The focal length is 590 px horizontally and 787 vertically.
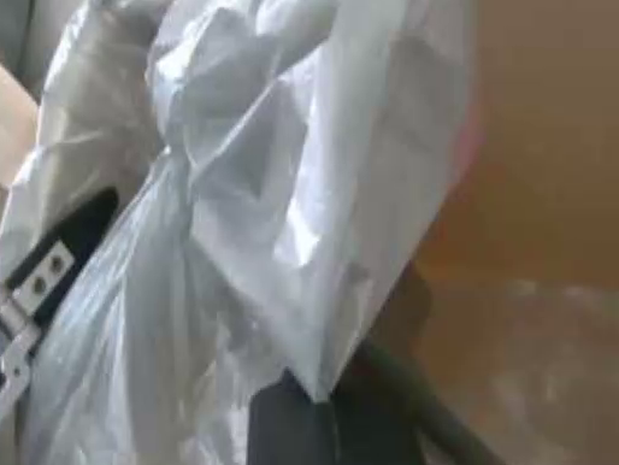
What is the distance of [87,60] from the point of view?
9.23 inches

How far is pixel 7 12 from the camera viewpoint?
631mm

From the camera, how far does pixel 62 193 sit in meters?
0.247

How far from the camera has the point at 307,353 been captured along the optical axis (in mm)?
125
